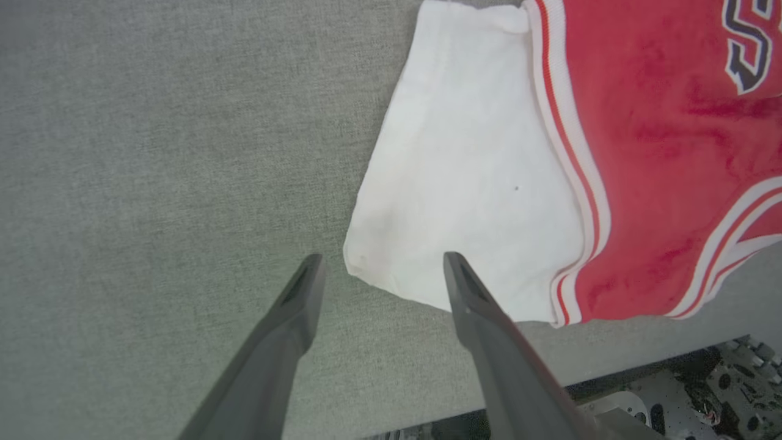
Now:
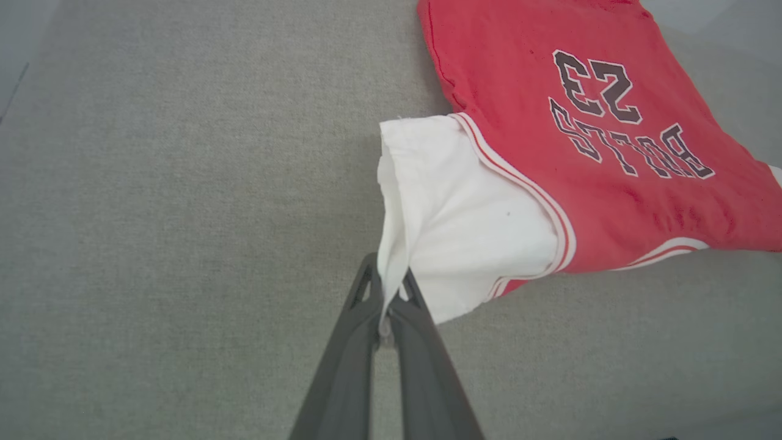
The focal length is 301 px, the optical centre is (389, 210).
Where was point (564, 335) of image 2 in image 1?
[646, 243]
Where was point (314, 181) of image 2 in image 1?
[264, 73]
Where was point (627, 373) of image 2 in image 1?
[720, 278]
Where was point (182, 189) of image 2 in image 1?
[74, 124]
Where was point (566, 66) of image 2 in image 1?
out of view
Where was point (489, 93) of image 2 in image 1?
out of view
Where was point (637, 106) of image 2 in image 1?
out of view
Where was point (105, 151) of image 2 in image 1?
out of view
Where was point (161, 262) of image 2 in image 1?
[85, 234]
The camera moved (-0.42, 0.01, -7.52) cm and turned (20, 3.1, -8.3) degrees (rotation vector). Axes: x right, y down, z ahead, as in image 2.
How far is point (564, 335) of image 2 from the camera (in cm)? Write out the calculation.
Match in image 1: (646, 243)
Lens distortion: too large to triangulate
Depth by eye ~ 23.8 cm
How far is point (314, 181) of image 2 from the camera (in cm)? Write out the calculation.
Match in image 1: (264, 73)
Lens distortion: small
Without the rotation = (264, 73) rotated by (-20, -3.1, 8.3) degrees = (270, 169)
Shift in x = 270 - 314 = -44 px
Pixels from centre = 270 - 389 = -119 px
Depth = (focal length * move right - pixels from centre * move ahead) / shift = (301 * (-0.42) - (-119) * (-7.52)) / (-44) = (-126.42 - 894.88) / (-44) = -1021.3 / (-44) = 23.2 cm
